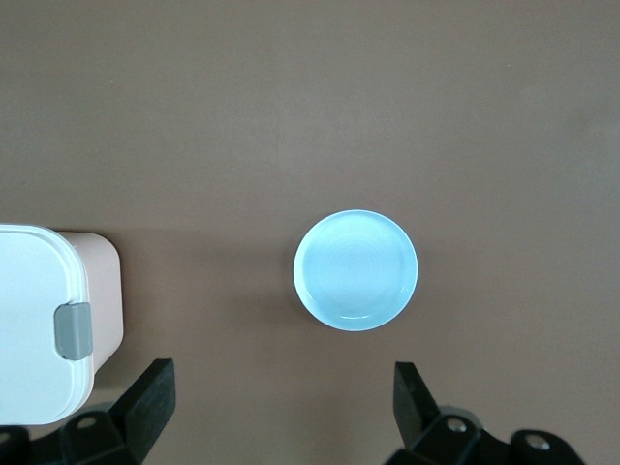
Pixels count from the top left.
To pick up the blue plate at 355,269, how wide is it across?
The blue plate at 355,269 has a width of 18.6 cm.
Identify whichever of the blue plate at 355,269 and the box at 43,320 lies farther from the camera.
In this photo, of the blue plate at 355,269 and the box at 43,320, the more distant one is the blue plate.
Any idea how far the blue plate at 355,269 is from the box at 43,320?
Between the blue plate at 355,269 and the box at 43,320, the distance is 40.5 cm.
